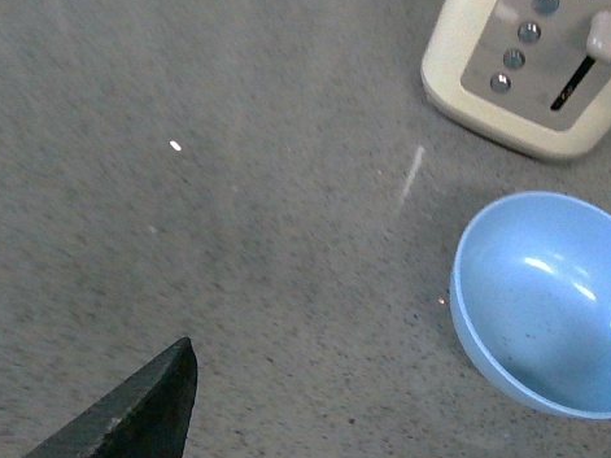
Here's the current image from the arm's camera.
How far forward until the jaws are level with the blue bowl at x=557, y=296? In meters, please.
The blue bowl at x=557, y=296 is 0.202 m ahead.
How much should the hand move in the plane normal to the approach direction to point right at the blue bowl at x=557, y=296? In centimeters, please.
Go 12.2 cm to the right and 12.8 cm down.
